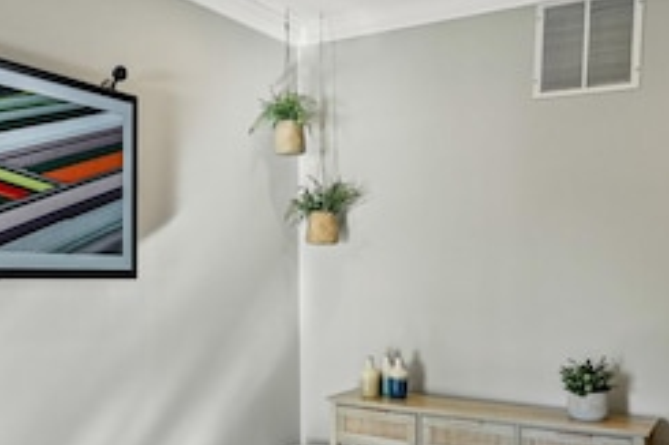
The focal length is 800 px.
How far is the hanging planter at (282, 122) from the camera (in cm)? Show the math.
Edge pixels: (299, 92), (275, 153)
Actual size ≈ 28.4 cm
Apparent size = sqrt((299 - 275)^2 + (153 - 92)^2) = 66 px
Distance from the camera = focal length * actual size / apparent size = 800 * 28.4 / 66 = 344.2 cm
